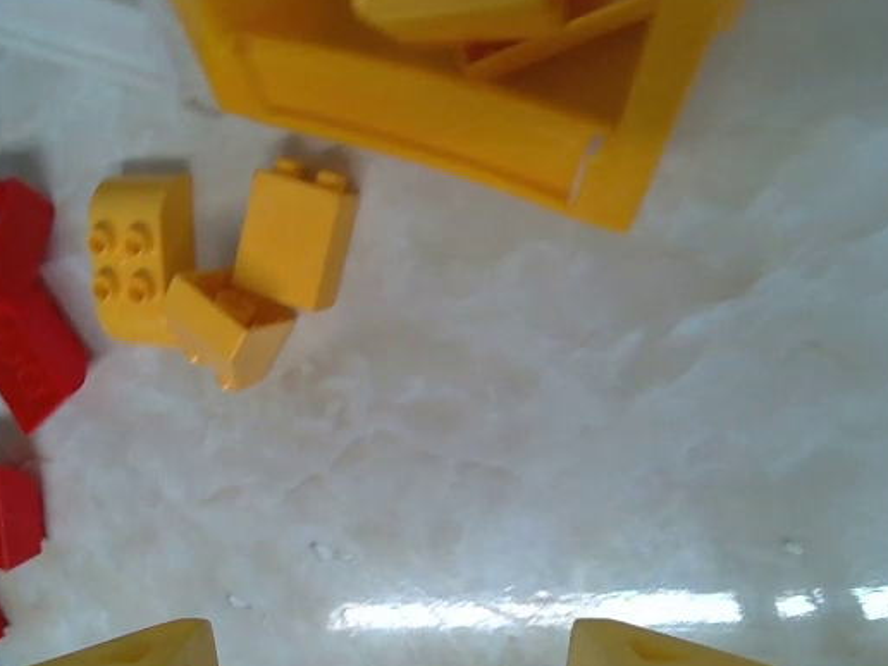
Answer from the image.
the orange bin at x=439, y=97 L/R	Right
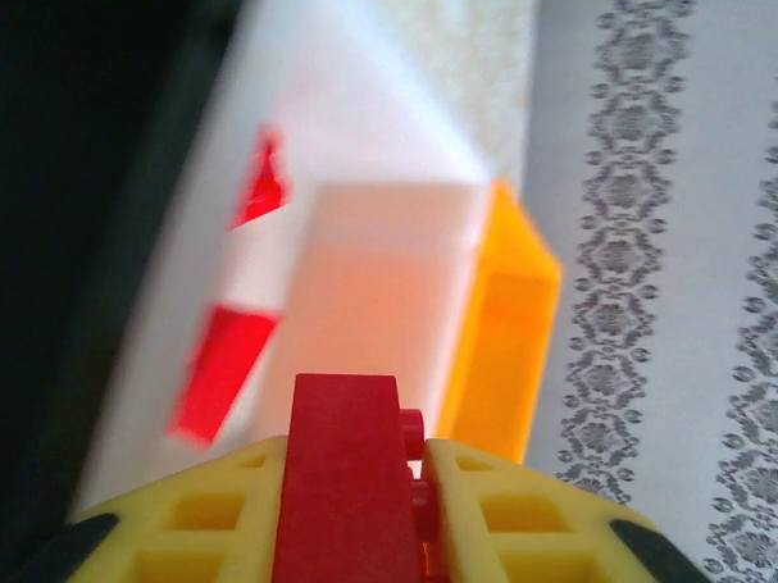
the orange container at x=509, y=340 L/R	Right
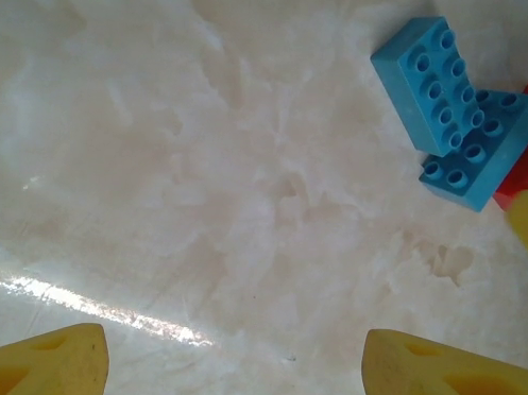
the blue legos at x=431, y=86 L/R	Right
